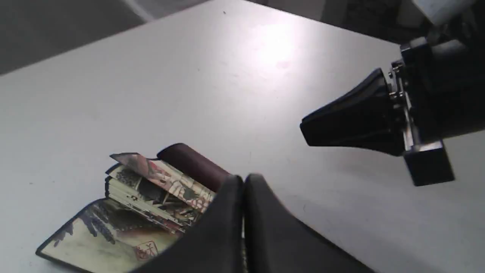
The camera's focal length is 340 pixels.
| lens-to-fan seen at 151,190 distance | 0.25m |
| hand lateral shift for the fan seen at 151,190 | 0.07m left |
